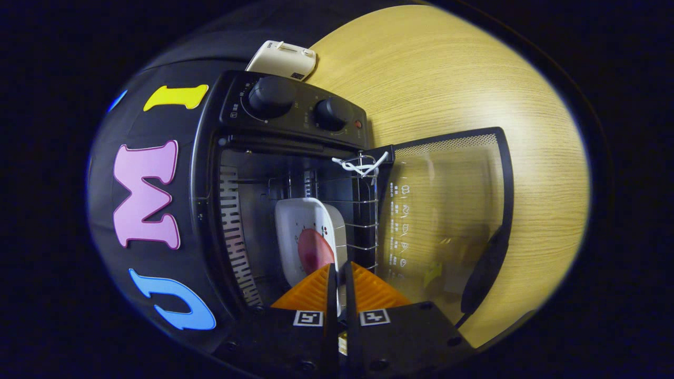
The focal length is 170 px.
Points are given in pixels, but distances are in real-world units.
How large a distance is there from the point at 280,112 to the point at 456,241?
0.21 meters

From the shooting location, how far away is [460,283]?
5.51 inches

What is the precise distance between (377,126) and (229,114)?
17.6 centimetres

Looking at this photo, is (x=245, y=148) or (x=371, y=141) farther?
(x=371, y=141)

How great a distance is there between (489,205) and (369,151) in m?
0.14

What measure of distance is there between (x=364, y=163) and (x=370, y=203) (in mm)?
47

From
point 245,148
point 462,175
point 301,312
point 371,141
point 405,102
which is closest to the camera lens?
point 301,312

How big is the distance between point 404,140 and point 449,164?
0.06m

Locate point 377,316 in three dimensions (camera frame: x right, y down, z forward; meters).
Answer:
(0.017, 0.065, 0.061)

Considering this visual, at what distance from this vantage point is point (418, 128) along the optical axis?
170 millimetres

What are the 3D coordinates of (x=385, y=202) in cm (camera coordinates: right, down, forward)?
(5.5, 0.9, 20.8)

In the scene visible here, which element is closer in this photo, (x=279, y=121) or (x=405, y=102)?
(x=279, y=121)

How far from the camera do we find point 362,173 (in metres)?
0.16

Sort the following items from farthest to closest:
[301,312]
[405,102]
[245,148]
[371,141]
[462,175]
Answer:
1. [371,141]
2. [405,102]
3. [462,175]
4. [245,148]
5. [301,312]

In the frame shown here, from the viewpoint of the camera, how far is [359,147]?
178mm

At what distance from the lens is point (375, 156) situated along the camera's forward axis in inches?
6.56

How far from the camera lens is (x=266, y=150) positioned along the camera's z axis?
12.0cm

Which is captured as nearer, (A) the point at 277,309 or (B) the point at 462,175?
(A) the point at 277,309

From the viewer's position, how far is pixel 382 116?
19.9cm

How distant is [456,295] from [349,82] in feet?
1.26

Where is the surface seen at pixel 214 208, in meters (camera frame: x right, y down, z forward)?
(-0.084, 0.009, 0.091)

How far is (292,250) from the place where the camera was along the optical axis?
214 millimetres

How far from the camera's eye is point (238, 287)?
3.98 inches
